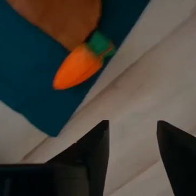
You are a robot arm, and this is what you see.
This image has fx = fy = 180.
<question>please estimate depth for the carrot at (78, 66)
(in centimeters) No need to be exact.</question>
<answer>The camera is 22 centimeters from the carrot at (78, 66).</answer>
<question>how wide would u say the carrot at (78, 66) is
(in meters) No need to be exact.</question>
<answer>It's about 0.04 meters across.</answer>
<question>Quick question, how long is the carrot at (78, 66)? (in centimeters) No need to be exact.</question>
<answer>Approximately 10 centimeters.</answer>
